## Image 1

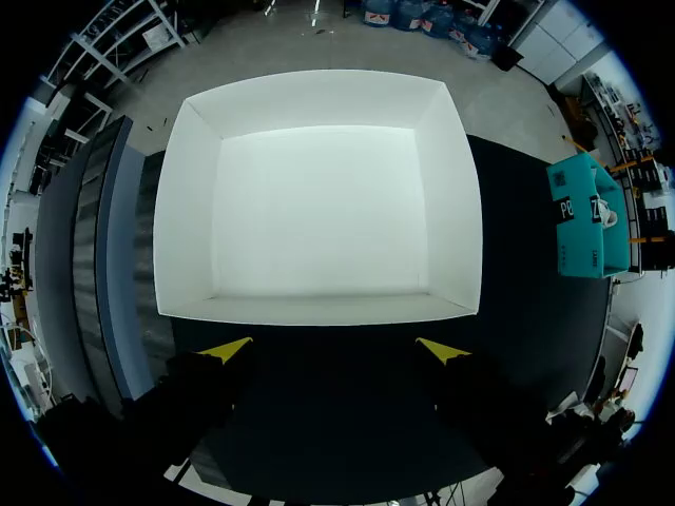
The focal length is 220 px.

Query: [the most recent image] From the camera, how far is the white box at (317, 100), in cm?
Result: 27.9cm
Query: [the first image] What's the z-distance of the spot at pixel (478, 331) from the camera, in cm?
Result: 35.1cm
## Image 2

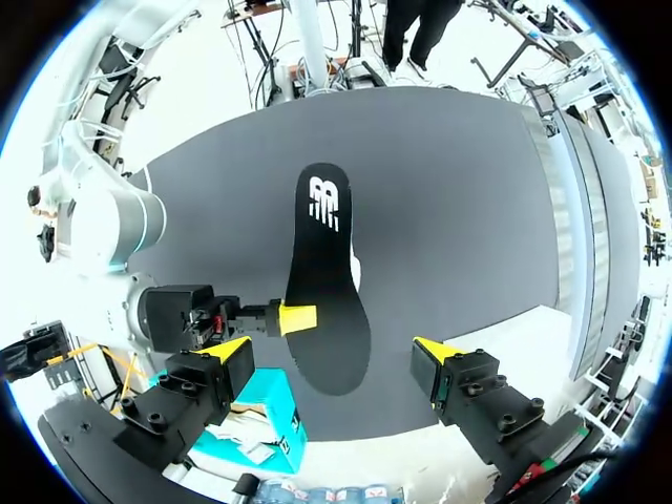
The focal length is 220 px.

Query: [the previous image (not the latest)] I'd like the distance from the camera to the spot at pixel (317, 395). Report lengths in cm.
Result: 34.8cm
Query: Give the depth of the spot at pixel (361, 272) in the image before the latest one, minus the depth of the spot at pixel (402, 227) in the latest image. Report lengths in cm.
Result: -12.7cm
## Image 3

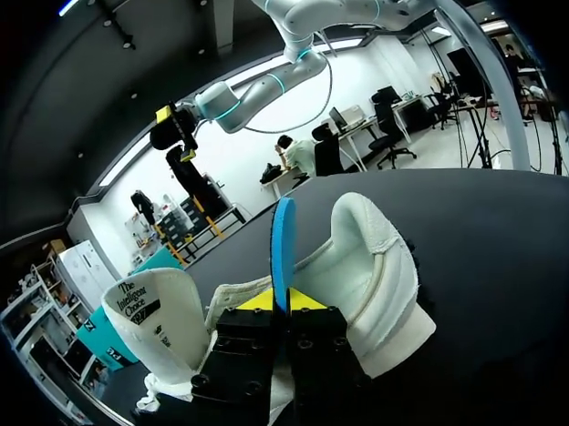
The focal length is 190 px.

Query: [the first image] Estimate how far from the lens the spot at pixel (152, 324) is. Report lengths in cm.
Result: 34.9cm
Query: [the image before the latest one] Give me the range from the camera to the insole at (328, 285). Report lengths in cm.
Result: 21.7cm
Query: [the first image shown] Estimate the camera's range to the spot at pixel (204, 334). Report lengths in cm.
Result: 34.8cm
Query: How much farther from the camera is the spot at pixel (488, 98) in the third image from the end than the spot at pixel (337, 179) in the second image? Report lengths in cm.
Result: 12.5cm
